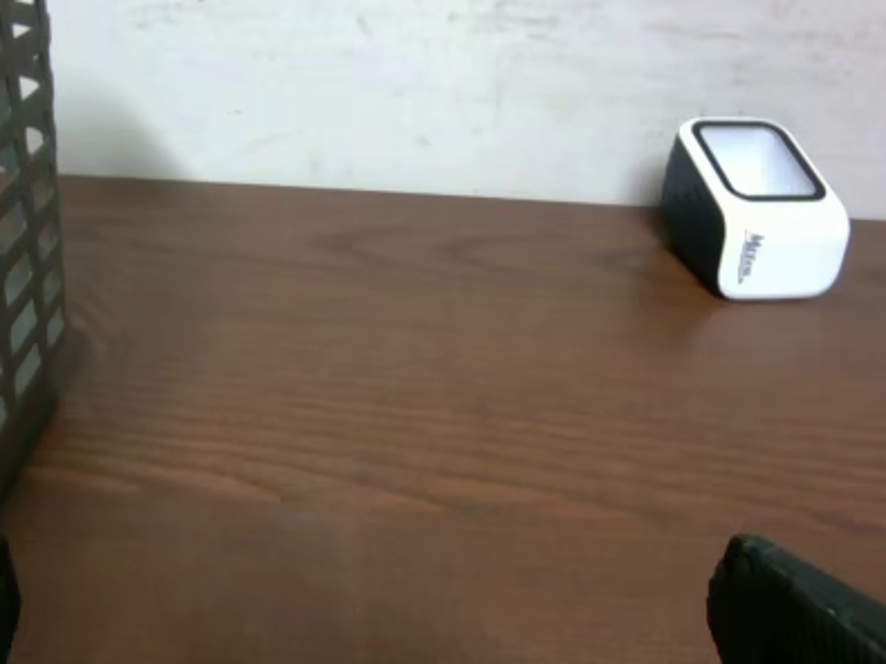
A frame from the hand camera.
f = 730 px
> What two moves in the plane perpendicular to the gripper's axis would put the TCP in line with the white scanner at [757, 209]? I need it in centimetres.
Right: 25.0 centimetres / down: 6.7 centimetres
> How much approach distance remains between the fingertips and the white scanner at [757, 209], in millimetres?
368 millimetres
